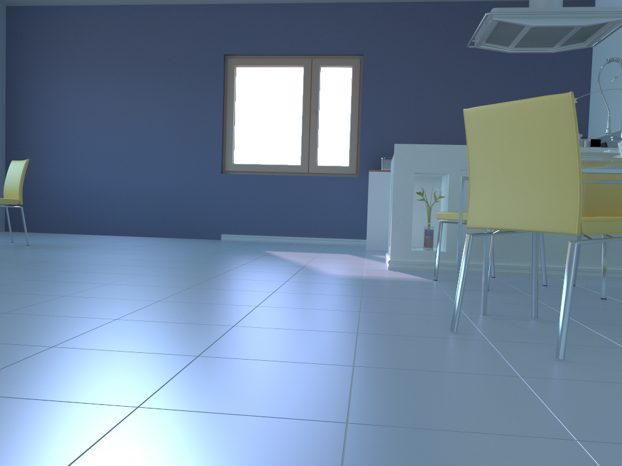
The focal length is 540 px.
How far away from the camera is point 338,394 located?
111 centimetres

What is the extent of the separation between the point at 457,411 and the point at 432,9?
5245mm

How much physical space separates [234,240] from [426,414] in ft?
16.1

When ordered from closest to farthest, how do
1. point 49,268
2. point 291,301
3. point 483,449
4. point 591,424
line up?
point 483,449 → point 591,424 → point 291,301 → point 49,268

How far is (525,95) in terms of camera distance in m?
5.43

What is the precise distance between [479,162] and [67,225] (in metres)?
5.43

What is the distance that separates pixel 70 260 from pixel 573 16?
346 centimetres

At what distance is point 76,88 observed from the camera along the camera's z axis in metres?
5.95

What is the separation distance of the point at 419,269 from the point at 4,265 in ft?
8.04

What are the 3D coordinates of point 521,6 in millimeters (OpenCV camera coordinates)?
(2097, -2255, 5399)

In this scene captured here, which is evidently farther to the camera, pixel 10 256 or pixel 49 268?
pixel 10 256

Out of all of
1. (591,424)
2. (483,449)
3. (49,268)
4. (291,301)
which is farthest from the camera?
(49,268)

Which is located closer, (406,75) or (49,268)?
(49,268)

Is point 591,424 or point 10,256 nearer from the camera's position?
point 591,424

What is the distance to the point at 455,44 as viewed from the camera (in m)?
5.48

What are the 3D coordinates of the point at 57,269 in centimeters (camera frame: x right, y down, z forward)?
(-138, 20, 296)

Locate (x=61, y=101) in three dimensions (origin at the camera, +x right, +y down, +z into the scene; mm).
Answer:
(-2747, -1446, 5976)

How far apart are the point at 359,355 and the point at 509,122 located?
77cm

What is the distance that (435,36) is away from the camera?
5.50m

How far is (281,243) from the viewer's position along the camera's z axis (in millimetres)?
5573

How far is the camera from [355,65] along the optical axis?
5648mm

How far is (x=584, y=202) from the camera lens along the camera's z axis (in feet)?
9.36

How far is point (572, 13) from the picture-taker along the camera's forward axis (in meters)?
3.26
